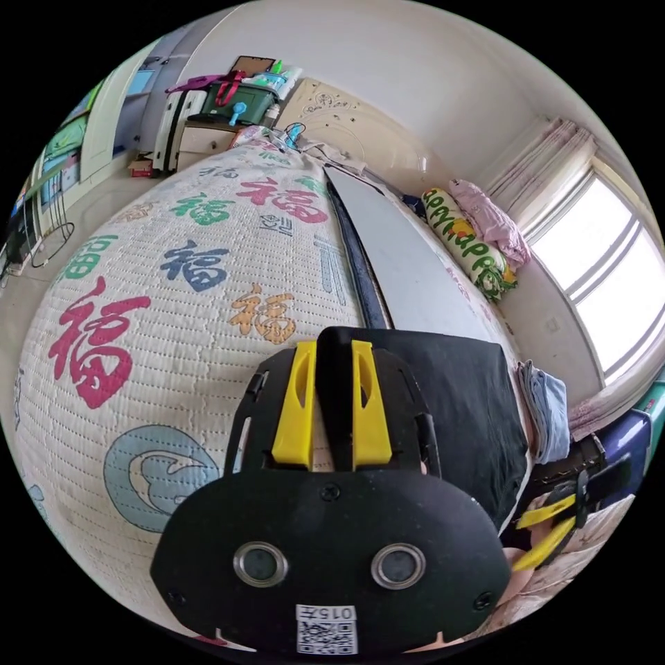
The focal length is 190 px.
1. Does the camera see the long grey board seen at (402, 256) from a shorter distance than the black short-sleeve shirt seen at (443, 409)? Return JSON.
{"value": false}
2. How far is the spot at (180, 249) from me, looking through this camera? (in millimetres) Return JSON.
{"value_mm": 272}
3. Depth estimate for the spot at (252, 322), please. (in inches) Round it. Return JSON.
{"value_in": 11}
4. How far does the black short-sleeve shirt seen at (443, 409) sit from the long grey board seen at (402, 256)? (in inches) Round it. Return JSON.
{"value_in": 23}
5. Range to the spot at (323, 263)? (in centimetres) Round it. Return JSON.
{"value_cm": 44}
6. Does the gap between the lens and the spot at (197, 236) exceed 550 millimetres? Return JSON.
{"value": false}
